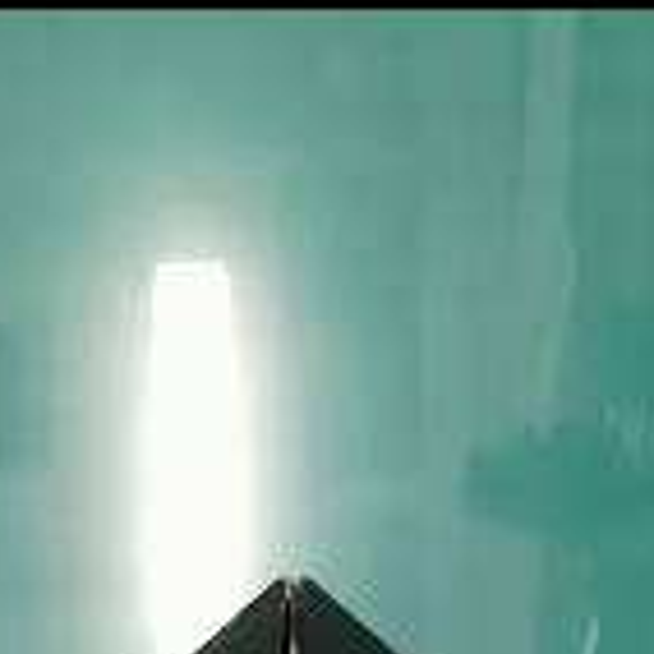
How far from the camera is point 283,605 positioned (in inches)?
6.02

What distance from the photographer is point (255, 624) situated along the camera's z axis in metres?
0.144

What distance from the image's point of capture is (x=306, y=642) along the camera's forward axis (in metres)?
0.142

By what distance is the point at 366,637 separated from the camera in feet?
0.461

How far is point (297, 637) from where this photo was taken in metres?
0.143
